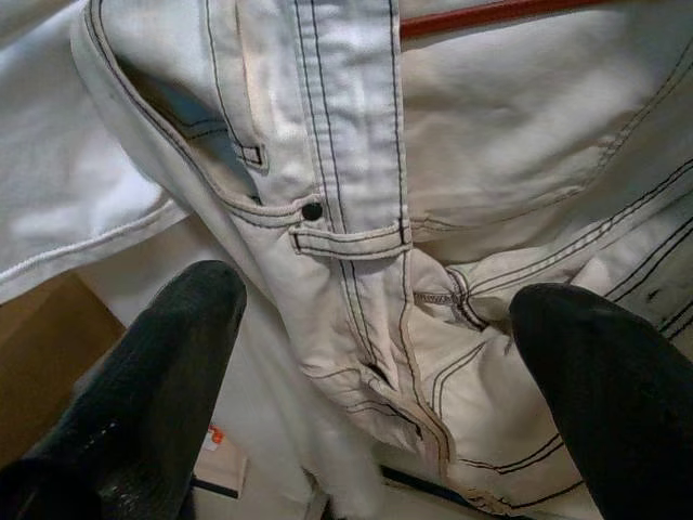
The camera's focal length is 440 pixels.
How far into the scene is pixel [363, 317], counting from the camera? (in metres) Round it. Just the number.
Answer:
0.19
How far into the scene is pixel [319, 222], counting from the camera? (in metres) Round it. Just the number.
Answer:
0.16
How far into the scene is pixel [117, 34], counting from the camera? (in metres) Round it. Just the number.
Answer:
0.15
